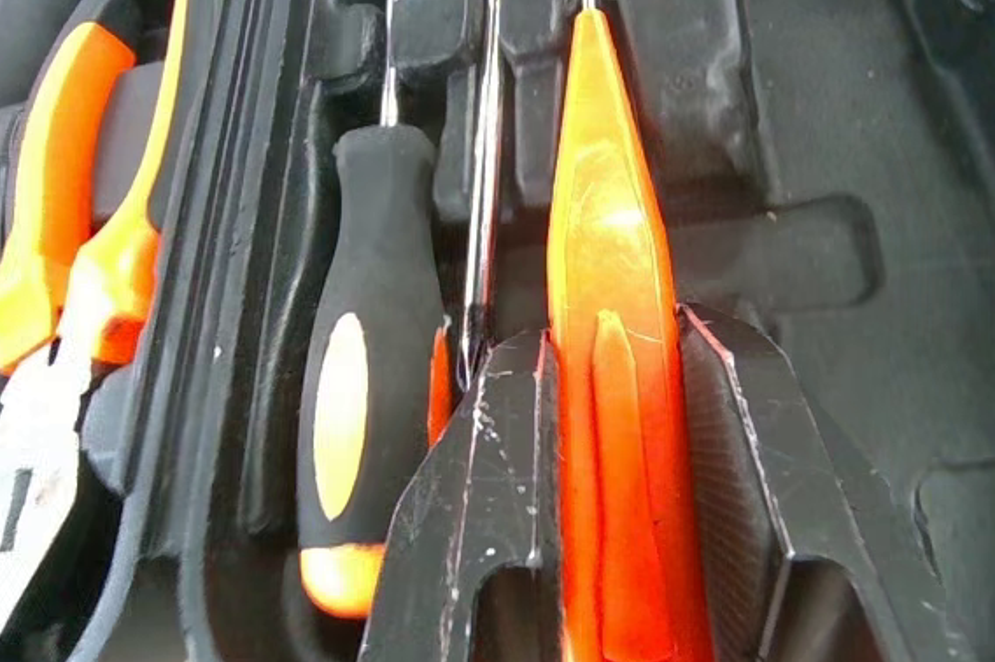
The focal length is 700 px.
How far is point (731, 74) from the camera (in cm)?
10.9
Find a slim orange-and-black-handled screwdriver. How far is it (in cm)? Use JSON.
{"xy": [351, 412], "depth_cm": 10.3}
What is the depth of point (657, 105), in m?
0.111
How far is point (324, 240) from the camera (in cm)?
12.2
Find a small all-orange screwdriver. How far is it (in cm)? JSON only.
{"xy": [613, 412], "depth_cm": 8.3}
